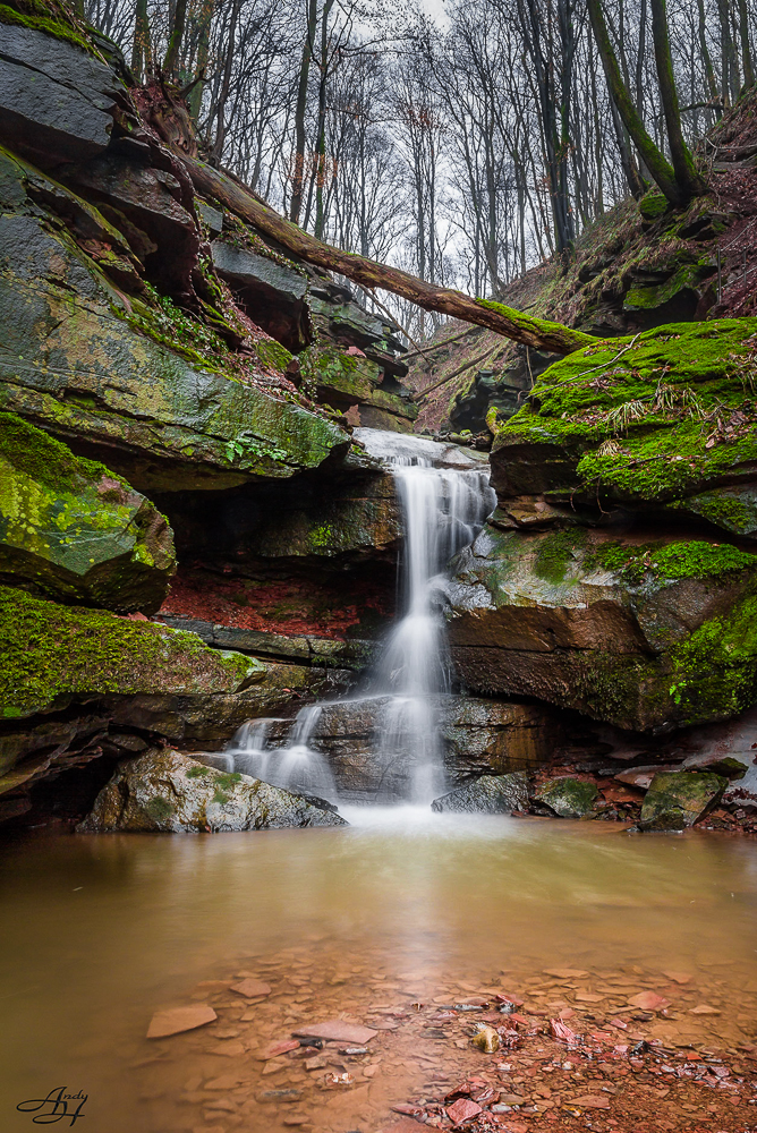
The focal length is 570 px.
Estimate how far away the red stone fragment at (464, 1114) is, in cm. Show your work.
Opposite edges: (450, 1120), (476, 1102)
True span: about 7.8 cm
Span in the image = sqrt((476 - 450)^2 + (1120 - 1102)^2) = 32 px
Distance = focal length * true span / span in the image = 570 * 7.8 / 32 = 138.9 cm
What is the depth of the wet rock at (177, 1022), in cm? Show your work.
Opposite edges: (148, 1027), (216, 1014)
True span: about 22.7 cm
Span in the image = sqrt((216 - 148)^2 + (1027 - 1014)^2) = 69 px
Distance = focal length * true span / span in the image = 570 * 22.7 / 69 = 187.5 cm
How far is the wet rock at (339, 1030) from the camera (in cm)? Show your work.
Opposite edges: (296, 1027), (375, 1036)
True span: about 25.1 cm
Span in the image = sqrt((375 - 296)^2 + (1036 - 1027)^2) = 80 px
Distance = focal length * true span / span in the image = 570 * 25.1 / 80 = 178.8 cm
